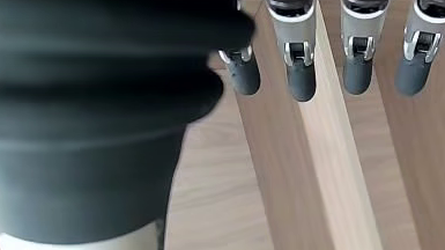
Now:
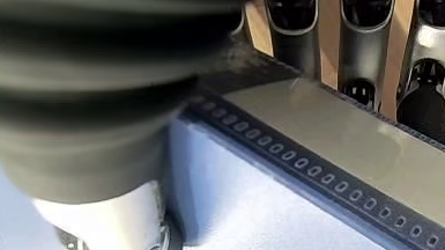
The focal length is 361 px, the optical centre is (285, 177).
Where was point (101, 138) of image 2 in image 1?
on the gripper
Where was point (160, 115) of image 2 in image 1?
on the gripper
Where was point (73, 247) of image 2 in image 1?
on the gripper
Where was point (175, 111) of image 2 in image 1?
on the gripper
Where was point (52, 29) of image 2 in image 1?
on the gripper
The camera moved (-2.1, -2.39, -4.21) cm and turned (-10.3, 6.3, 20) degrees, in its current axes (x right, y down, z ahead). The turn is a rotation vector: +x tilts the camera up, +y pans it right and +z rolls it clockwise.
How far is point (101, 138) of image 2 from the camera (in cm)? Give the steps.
In image 1: it moves with the camera, so can't triangulate
Depth by eye ≈ 5.8 cm
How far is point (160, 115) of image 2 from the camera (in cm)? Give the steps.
In image 1: it moves with the camera, so can't triangulate
Depth by eye ≈ 6.2 cm
